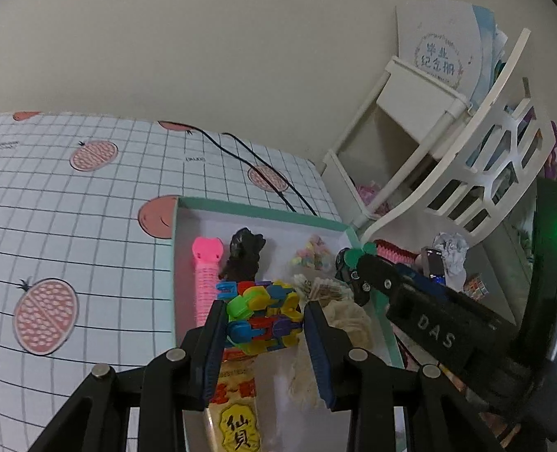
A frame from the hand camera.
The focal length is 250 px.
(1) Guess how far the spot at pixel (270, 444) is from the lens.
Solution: It's 0.141 m away.
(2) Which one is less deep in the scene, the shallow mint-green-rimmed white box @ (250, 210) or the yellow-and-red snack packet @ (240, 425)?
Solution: That would be the yellow-and-red snack packet.
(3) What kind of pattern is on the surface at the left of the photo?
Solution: It is white with grid lines and fruit-like prints.
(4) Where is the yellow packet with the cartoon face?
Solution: It is in the box, near the front.
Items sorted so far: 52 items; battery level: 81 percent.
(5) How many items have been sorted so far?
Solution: So far, 52 items have been sorted.
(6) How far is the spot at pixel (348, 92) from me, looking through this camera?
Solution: Approximately 0.428 m.
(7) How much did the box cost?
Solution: Can't tell from the photo.
